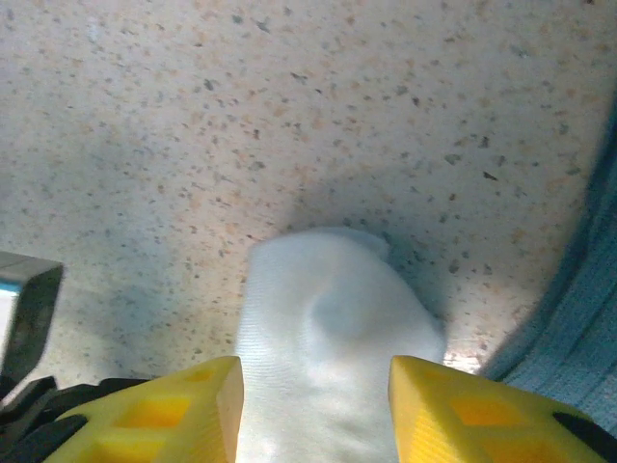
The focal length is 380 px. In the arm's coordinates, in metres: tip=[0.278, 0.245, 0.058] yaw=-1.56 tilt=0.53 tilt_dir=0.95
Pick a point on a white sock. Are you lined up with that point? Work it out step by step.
White sock: at (328, 328)
Spot straight below the gripper: (359, 327)
Gap right in the picture ≈ -0.011 m
Gap up in the picture ≈ -0.001 m
Picture right, in the arm's axes = (cos(yaw), sin(yaw)) = (cos(-1.56), sin(-1.56)) = (0.011, -1.000)
Picture up, in the arm's axes = (-sin(yaw), cos(yaw)) = (1.000, 0.011)
Move = gap right × picture right + gap up × picture up = -0.011 × (0.011, -1.000) + (-0.001) × (1.000, 0.011) = (-0.001, 0.011) m
Target = tip + move = (0.278, 0.245) + (-0.001, 0.011) = (0.277, 0.256) m
Length of the move = √((-0.001)² + 0.011²) = 0.011 m
Lined up (within 0.02 m)? 0.011 < 0.02, so yes
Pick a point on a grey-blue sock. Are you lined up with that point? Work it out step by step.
Grey-blue sock: at (578, 318)
Spot straight below the gripper: (359, 327)
Gap right in the picture ≈ 0.059 m
Gap up in the picture ≈ 0.010 m
Picture right, in the arm's axes = (cos(yaw), sin(yaw)) = (cos(-1.56), sin(-1.56)) = (0.011, -1.000)
Picture up, in the arm's axes = (-sin(yaw), cos(yaw)) = (1.000, 0.011)
Move = gap right × picture right + gap up × picture up = 0.059 × (0.011, -1.000) + 0.010 × (1.000, 0.011) = (0.011, -0.059) m
Target = tip + move = (0.278, 0.245) + (0.011, -0.059) = (0.289, 0.186) m
Length of the move = √(0.011² + (-0.059)²) = 0.060 m
Lined up (within 0.02 m)? 0.060 ≥ 0.02, so no
